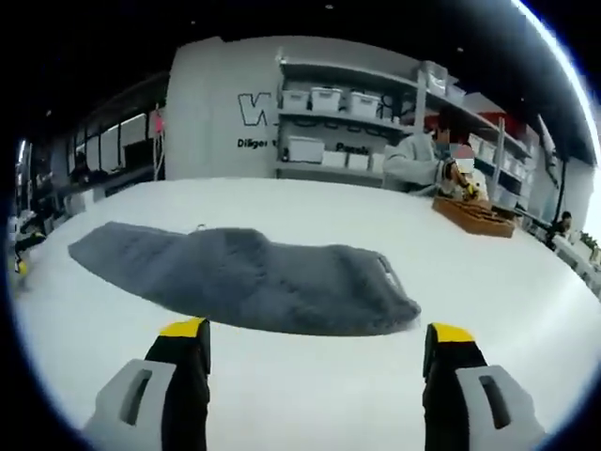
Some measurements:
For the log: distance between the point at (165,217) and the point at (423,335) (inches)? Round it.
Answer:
It comes to 24 inches.
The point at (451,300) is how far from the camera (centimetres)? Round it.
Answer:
Around 24 centimetres.
